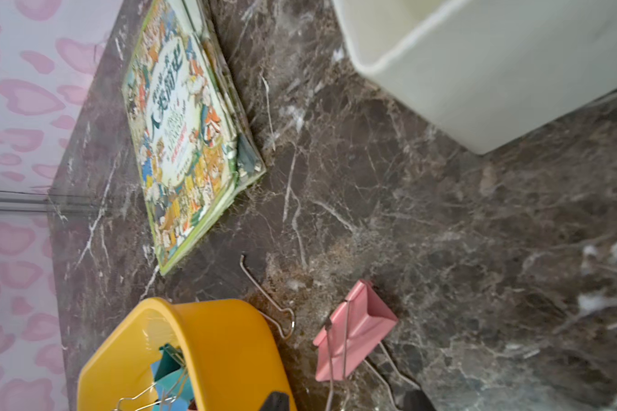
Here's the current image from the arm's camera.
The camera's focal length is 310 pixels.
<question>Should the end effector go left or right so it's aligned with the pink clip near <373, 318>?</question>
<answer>right</answer>
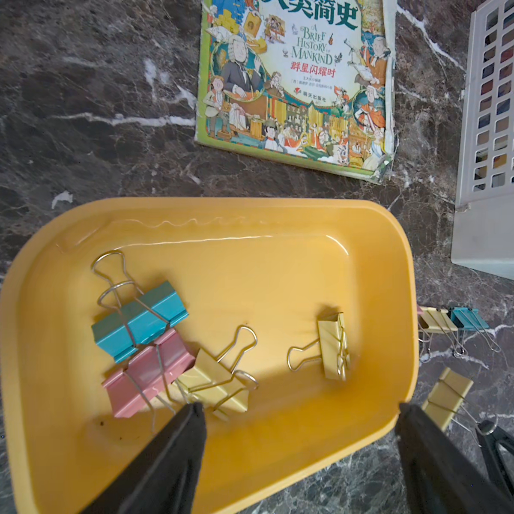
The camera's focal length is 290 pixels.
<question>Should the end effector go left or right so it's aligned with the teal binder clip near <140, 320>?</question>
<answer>left</answer>
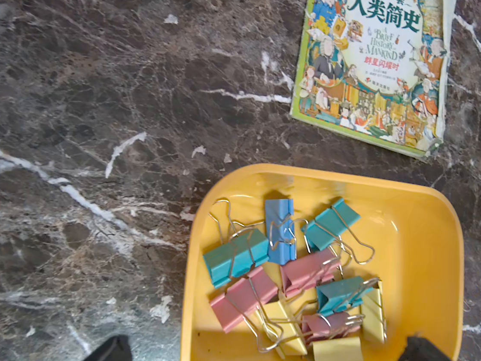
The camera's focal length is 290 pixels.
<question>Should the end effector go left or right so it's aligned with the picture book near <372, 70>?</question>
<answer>right</answer>
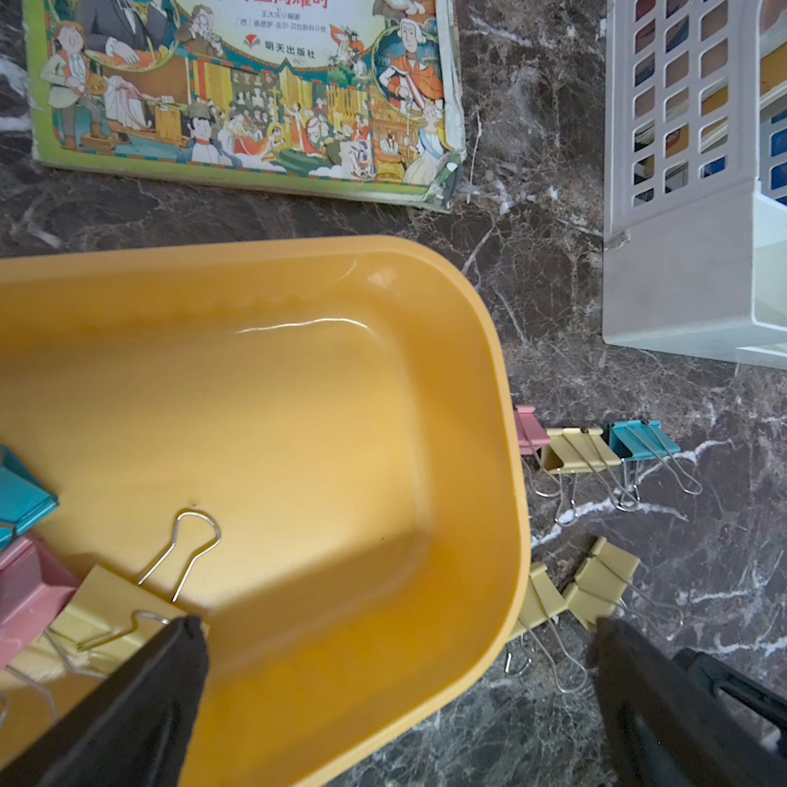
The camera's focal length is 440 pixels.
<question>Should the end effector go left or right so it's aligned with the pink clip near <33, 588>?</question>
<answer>left</answer>
